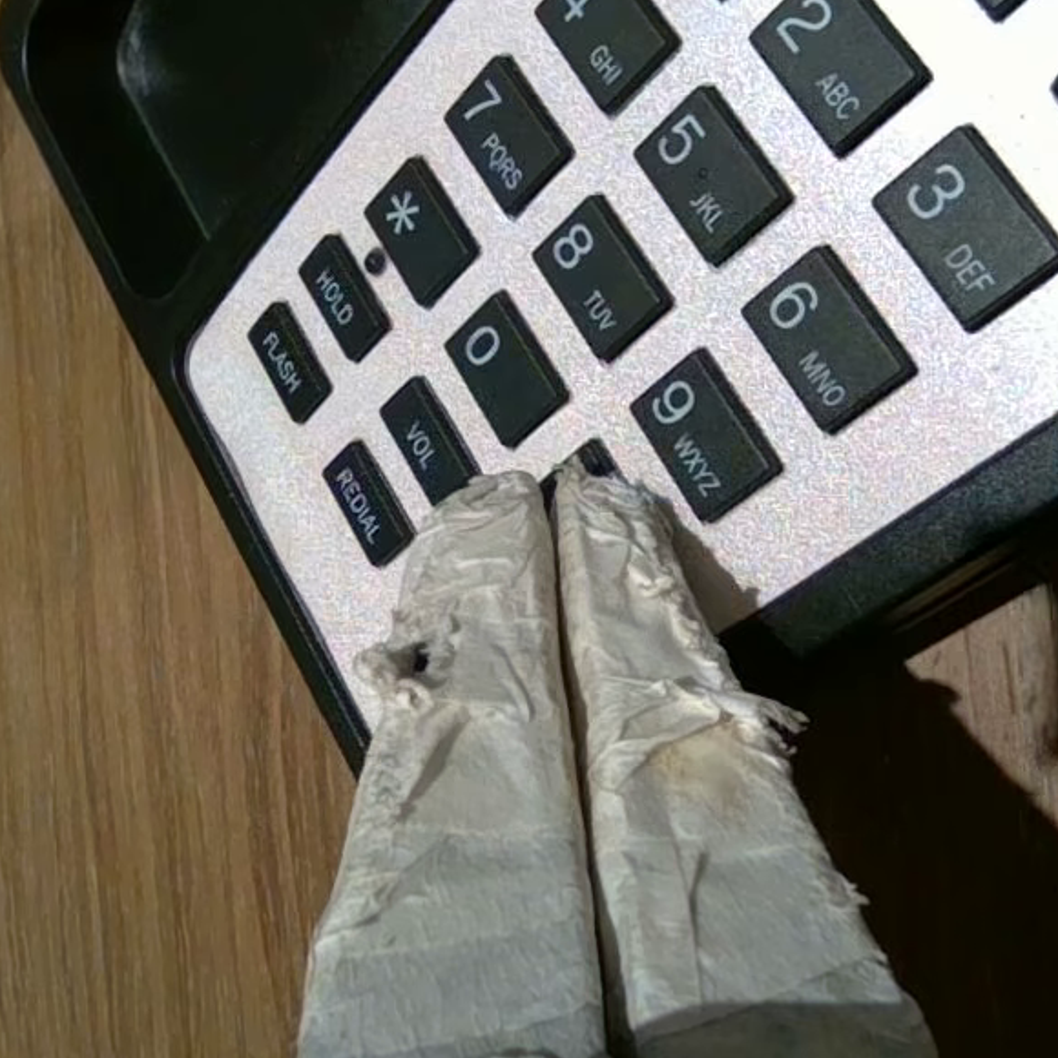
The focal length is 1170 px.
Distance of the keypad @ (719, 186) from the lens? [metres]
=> 0.118
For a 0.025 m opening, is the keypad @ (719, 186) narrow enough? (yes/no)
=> yes
